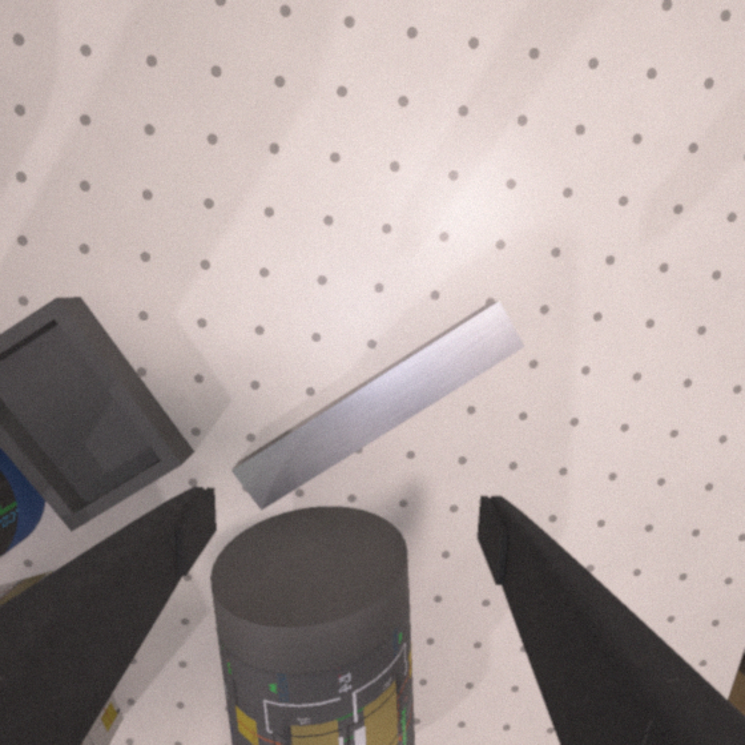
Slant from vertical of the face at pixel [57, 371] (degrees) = 90 deg
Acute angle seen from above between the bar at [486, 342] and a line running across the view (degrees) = 33 deg
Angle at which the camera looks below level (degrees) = 79 deg
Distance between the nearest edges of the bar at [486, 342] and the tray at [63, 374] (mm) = 18 mm
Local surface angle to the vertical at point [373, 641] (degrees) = 54 deg
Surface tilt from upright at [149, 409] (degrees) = 1 deg
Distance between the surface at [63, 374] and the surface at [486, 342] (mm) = 162 mm
